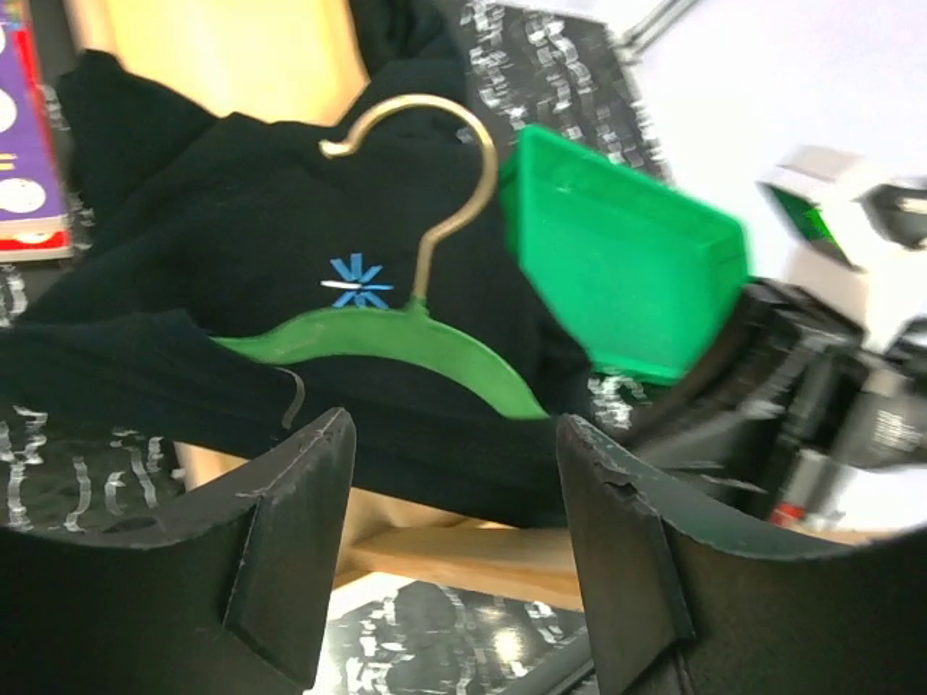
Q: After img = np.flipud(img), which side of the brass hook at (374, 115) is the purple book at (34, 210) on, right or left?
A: Left.
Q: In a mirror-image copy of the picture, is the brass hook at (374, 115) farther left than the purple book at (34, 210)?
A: Yes.
